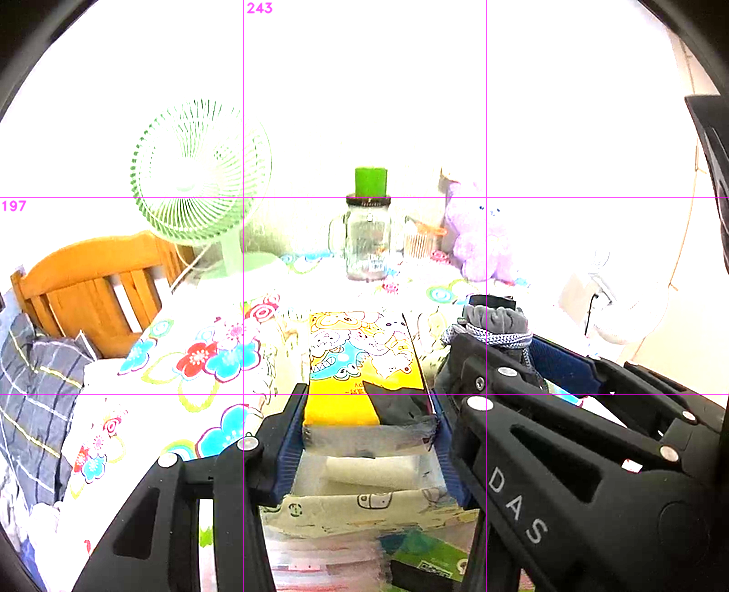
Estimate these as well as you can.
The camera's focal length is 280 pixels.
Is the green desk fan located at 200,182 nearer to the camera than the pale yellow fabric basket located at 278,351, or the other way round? the pale yellow fabric basket
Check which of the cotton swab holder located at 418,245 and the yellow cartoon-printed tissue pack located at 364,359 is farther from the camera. the cotton swab holder
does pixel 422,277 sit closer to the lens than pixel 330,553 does no
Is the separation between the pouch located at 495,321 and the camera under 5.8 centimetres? no
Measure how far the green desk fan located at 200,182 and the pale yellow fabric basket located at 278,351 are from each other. 24.3 centimetres
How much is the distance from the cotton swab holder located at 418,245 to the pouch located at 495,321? 41.1 centimetres
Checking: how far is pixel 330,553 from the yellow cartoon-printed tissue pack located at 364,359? 13.7 centimetres
